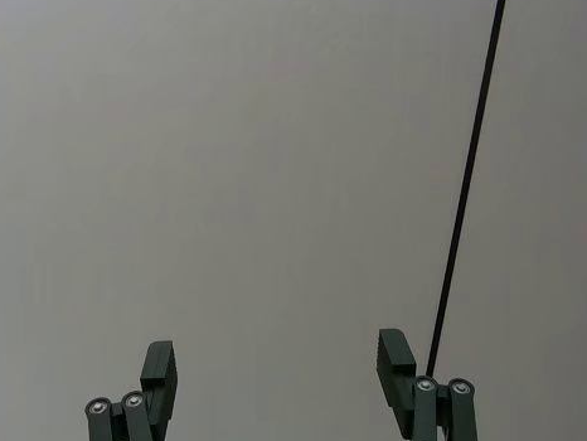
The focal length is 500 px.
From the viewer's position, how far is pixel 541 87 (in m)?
0.269

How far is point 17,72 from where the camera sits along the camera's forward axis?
0.356 meters

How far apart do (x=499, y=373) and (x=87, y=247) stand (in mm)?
282

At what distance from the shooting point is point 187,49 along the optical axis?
32.0cm

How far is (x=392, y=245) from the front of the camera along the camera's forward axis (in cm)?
29.7

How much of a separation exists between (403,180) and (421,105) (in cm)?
4.4

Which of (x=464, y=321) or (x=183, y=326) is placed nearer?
(x=464, y=321)

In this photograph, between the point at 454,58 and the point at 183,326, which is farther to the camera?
the point at 183,326

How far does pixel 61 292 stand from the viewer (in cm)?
36.4

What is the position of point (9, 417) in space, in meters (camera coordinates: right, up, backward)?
(-0.229, -0.159, -0.390)

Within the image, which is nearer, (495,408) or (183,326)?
(495,408)

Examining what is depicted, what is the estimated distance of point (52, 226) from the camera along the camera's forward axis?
36.0cm

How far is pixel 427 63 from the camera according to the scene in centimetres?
28.2

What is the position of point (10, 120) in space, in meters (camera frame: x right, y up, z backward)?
(-0.215, 0.076, -0.361)

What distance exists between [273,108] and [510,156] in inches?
5.47

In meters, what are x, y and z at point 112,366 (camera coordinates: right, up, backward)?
(-0.133, -0.107, -0.359)

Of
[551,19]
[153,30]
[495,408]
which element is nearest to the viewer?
[551,19]

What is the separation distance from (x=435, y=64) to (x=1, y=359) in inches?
15.21

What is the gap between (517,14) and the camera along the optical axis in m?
0.268

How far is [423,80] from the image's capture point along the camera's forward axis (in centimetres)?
28.4

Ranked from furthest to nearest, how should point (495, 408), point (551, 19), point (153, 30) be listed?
point (153, 30), point (495, 408), point (551, 19)

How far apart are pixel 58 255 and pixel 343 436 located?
0.782ft
